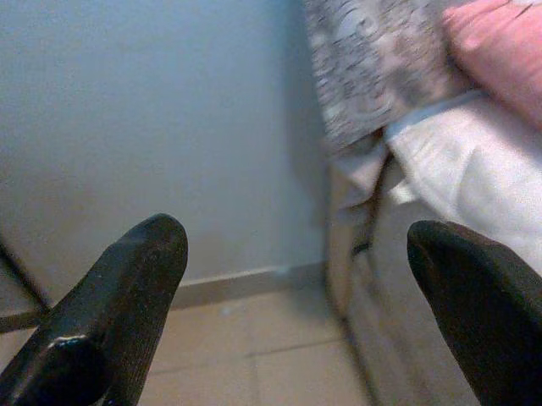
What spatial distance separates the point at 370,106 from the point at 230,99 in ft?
0.922

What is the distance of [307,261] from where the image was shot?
34.25 inches

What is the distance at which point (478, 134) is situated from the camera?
38.9cm

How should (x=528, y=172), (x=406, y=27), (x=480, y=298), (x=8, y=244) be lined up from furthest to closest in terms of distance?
1. (x=8, y=244)
2. (x=406, y=27)
3. (x=528, y=172)
4. (x=480, y=298)

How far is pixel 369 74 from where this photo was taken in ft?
1.313

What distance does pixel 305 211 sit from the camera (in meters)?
0.787

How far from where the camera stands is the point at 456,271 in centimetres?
7.9

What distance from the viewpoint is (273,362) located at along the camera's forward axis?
31.50 inches

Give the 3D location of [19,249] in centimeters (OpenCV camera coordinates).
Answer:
(-57.9, 11.4, 78.5)

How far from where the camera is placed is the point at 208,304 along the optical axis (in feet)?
2.978

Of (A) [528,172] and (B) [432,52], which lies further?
(B) [432,52]

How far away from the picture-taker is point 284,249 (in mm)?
842

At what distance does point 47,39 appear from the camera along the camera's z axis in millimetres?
529

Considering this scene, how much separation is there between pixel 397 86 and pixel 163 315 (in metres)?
0.400

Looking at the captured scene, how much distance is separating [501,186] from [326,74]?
0.743ft

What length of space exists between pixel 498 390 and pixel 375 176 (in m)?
0.427

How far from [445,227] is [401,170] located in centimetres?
38.1

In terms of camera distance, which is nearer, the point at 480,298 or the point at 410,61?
the point at 480,298

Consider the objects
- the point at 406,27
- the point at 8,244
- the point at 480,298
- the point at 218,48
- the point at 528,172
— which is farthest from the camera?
the point at 8,244

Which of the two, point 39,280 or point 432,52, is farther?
point 39,280

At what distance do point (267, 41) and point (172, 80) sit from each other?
0.566ft

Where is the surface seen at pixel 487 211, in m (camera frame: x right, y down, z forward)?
(0.211, 0.011, 0.335)

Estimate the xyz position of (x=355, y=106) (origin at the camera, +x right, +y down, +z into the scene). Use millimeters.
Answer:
(102, -114, 419)
